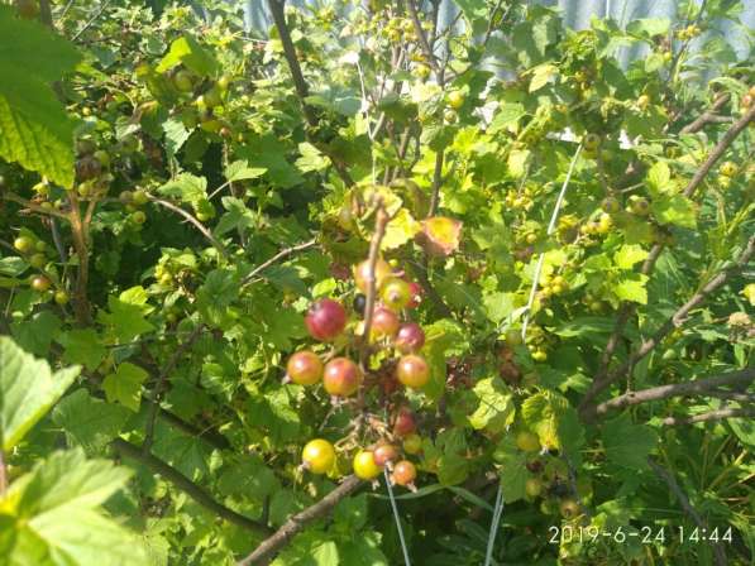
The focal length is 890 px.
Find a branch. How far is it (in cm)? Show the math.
Location: (667, 327)
Edges: (581, 407), (754, 246)
Size in pixels = √((754 − 581)² + (407 − 246)²) = 236 px
Actual size ≈ 15.5 cm
Depth = focal length × actual size ÷ size in pixels = 890 × 15.5 ÷ 236 = 58.5 cm
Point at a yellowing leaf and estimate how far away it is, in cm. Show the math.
Location: (440, 235)
Edges: (420, 238), (460, 233)
Size in pixels = √((460 − 420)² + (238 − 233)²) = 40 px
Actual size ≈ 1.7 cm
Depth = focal length × actual size ÷ size in pixels = 890 × 1.7 ÷ 40 = 37.8 cm
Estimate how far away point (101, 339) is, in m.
0.542
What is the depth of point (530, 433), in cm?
49.1
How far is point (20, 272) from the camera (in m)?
0.541
